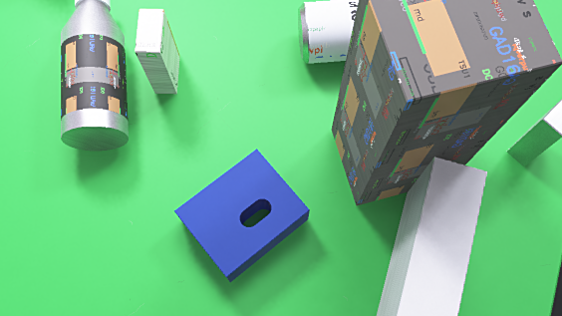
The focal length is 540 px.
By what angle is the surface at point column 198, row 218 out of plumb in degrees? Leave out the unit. 90
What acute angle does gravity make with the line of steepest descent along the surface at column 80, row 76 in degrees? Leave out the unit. 83
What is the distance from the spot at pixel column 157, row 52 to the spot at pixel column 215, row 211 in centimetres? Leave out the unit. 13.4
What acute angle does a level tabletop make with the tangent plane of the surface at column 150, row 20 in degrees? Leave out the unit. 0
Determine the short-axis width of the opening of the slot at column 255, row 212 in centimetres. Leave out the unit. 1.5
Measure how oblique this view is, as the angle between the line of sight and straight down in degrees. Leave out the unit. 20
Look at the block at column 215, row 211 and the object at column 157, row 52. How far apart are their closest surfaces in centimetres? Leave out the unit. 9.8
